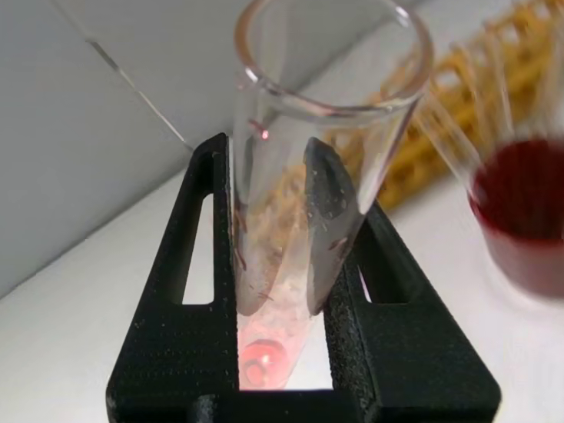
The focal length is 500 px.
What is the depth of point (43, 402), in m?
0.518
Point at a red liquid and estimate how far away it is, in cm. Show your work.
Location: (552, 189)
Endpoints: (535, 291), (560, 139)
Span in the image = sqrt((560 - 535)^2 + (291 - 139)^2) = 154 px
True span ≈ 10.0 cm
Depth = focal length * true span / span in the image = 500 * 10.0 / 154 = 32.5 cm
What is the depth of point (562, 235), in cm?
32.7
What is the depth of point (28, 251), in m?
0.636
